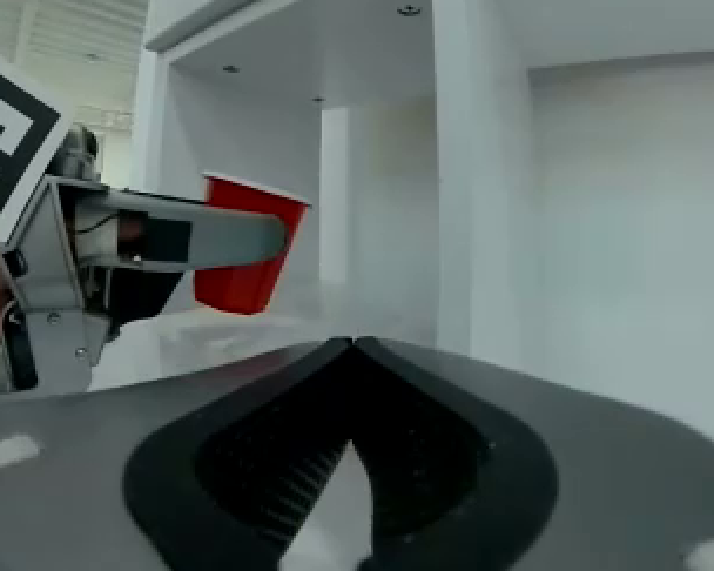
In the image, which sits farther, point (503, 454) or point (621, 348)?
point (621, 348)

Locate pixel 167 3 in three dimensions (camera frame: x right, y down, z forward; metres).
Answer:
(-0.170, -0.230, 0.219)

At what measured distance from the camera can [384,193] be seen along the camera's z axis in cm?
49.1

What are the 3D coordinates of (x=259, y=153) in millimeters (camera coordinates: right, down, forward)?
(-107, -137, 357)

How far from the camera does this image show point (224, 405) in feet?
0.26

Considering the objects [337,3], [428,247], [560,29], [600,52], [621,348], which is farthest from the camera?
[428,247]

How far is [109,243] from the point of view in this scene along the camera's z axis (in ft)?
0.47

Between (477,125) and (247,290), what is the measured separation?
0.16 meters

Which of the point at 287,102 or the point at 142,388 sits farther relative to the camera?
the point at 287,102

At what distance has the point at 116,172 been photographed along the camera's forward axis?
541.2 cm

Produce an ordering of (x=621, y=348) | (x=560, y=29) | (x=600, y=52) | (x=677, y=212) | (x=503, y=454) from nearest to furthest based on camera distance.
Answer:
(x=503, y=454) < (x=560, y=29) < (x=600, y=52) < (x=677, y=212) < (x=621, y=348)

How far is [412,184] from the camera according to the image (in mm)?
463

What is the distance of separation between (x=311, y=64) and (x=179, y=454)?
29.9 centimetres

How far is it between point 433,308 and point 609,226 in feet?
0.80

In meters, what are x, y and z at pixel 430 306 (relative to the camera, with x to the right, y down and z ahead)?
(0.099, 0.030, 0.486)

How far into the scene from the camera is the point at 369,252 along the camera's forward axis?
526mm

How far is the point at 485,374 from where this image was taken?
9.4 centimetres

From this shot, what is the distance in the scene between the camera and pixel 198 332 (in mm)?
298

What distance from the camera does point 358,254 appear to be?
0.54 meters

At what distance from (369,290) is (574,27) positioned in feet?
1.39

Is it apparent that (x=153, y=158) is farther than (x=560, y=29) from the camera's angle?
Yes

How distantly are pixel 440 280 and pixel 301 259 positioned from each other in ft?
1.03

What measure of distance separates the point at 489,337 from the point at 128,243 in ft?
0.57
